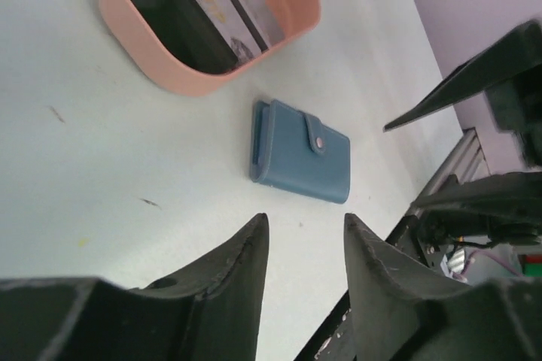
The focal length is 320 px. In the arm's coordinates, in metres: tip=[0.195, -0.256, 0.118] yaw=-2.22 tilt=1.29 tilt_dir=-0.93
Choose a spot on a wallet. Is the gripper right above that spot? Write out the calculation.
Wallet: at (301, 158)
Going straight down, the gripper lands at: (197, 241)
Error right in the picture ≈ 0.078 m
Error up in the picture ≈ 0.077 m
Picture right, in the arm's axes = (cos(yaw), sin(yaw)) = (cos(-2.22), sin(-2.22)) = (-0.605, -0.797)
Picture up, in the arm's axes = (-sin(yaw), cos(yaw)) = (0.797, -0.605)
Move = error right × picture right + error up × picture up = 0.078 × (-0.605, -0.797) + 0.077 × (0.797, -0.605) = (0.014, -0.109) m
Target = tip + move = (0.195, -0.256) + (0.014, -0.109) = (0.209, -0.365) m
Distance to move = √(0.014² + (-0.109)²) = 0.110 m
Lined up (within 0.02 m)? 0.110 ≥ 0.02, so no
